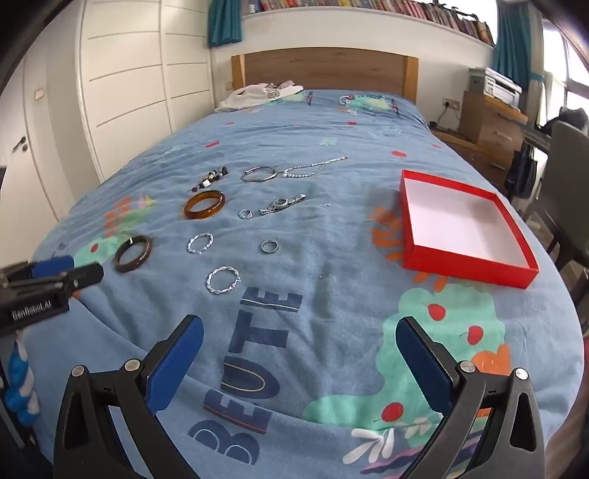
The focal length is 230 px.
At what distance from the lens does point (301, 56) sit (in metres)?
1.341

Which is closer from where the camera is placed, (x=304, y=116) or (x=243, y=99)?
(x=304, y=116)

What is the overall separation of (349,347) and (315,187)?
26.6 cm

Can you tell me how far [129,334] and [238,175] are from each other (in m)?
0.352

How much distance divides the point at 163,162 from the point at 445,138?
67.33 inches

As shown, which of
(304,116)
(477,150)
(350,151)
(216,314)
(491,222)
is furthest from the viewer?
(477,150)

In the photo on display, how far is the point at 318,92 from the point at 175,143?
1076mm

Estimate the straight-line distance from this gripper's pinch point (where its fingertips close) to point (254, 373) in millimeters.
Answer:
97

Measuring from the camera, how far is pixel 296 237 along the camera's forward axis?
0.284 metres

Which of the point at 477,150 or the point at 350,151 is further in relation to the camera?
the point at 477,150

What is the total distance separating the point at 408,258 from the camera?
23.4cm

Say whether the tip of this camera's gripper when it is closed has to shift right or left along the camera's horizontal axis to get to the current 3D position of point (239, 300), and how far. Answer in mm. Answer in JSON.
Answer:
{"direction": "left", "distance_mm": 64}

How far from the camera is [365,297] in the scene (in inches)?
8.62

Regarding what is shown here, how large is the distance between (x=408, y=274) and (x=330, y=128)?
0.670m

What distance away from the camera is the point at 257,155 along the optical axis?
50.2cm

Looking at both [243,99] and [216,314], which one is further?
[243,99]

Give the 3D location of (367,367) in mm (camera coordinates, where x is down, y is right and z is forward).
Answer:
(99, 58, 171)

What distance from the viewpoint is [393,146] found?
0.601 metres

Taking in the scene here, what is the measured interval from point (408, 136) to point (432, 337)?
817 millimetres

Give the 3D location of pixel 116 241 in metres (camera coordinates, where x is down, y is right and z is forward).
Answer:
(-0.017, -0.330, 0.310)

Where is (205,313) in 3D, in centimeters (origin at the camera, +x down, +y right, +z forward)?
(6.5, -9.7, 21.6)

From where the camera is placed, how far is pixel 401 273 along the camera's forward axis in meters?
0.237

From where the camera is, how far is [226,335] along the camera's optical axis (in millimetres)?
202

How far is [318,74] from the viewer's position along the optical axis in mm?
1425

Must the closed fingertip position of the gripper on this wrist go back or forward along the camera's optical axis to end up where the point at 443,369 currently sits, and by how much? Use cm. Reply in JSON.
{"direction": "back", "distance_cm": 6.9}

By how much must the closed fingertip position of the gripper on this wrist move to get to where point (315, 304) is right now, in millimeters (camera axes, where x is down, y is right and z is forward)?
(16, 15, 89)

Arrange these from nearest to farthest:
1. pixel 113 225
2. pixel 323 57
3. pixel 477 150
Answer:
pixel 113 225
pixel 477 150
pixel 323 57
